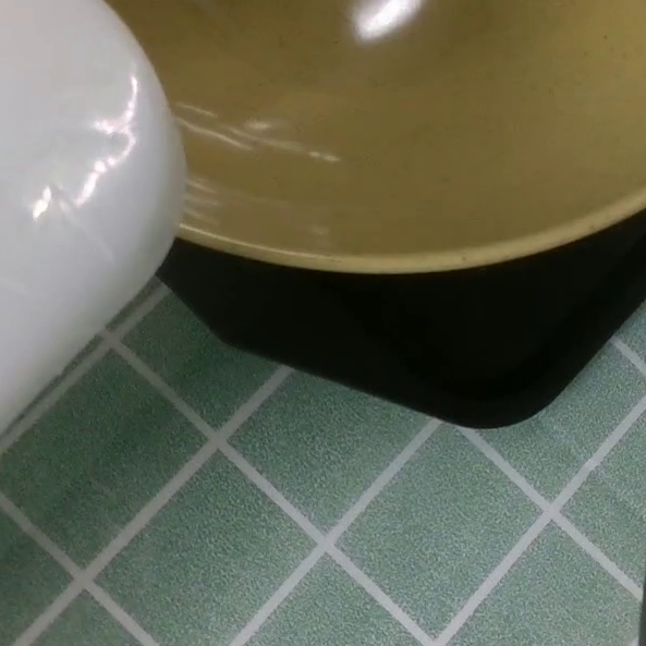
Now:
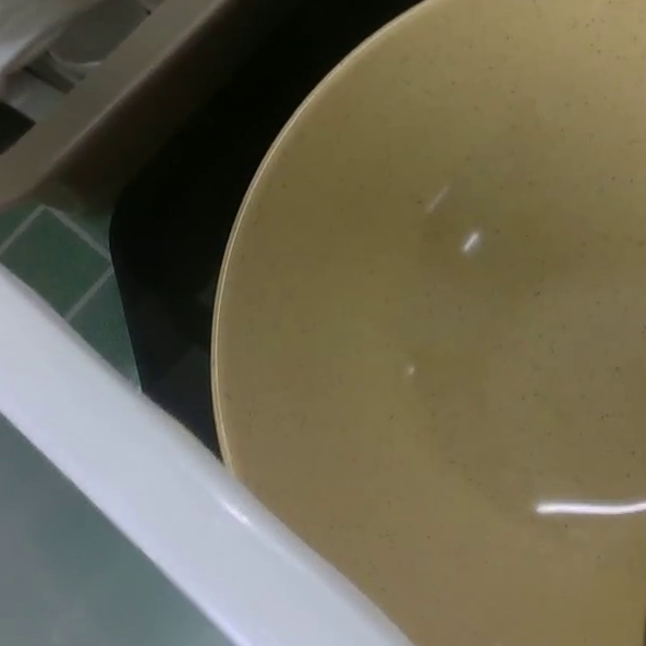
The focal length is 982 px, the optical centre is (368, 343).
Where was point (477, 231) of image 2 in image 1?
out of view
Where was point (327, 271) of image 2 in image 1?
out of view
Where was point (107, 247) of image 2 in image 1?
out of view
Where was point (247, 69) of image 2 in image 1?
out of view
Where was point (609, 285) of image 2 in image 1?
out of view
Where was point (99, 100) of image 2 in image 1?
out of view
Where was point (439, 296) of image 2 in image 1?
out of view
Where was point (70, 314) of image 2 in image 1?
out of view
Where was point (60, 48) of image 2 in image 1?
out of view
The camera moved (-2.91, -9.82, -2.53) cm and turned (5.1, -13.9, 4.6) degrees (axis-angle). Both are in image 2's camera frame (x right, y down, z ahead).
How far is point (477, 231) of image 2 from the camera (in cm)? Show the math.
In image 1: out of view, so can't triangulate
Depth by eye ≈ 31.4 cm
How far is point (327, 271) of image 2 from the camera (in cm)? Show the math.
In image 1: out of view, so can't triangulate
Depth by eye ≈ 28.5 cm
